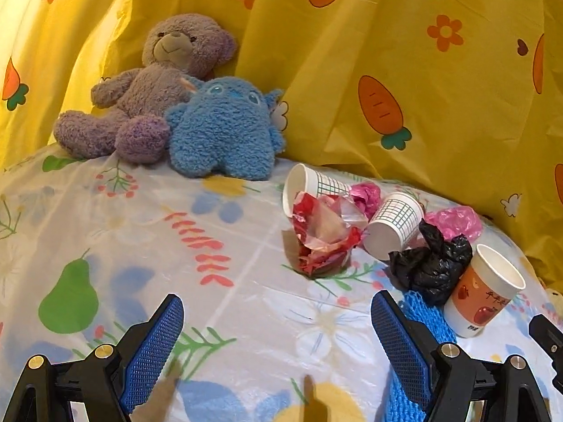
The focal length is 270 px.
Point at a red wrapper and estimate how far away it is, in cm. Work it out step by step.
Position in the image: (328, 225)
Endpoints: (296, 235), (365, 224)
Span in the image = √((365 − 296)² + (235 − 224)²) = 70 px
Actual span ≈ 6.8 cm
Depth = focal length × actual span / span in the image = 270 × 6.8 / 70 = 26.2 cm
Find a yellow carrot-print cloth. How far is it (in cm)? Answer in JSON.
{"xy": [470, 73], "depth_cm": 33.4}
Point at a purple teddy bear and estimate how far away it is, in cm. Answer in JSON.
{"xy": [188, 43], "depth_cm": 40.3}
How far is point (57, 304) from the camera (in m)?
0.16
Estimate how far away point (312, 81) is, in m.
0.39
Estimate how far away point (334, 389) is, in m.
0.16
